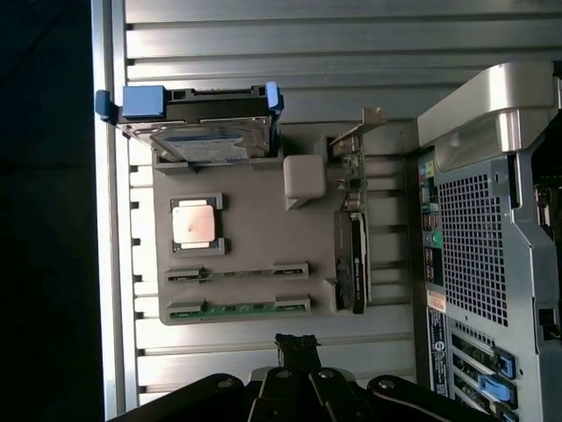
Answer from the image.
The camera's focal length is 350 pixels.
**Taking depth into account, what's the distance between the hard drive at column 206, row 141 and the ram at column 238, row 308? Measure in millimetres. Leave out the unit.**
175

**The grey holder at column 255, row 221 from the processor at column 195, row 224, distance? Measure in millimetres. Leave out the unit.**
63

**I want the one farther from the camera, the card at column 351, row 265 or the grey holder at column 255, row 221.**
grey holder

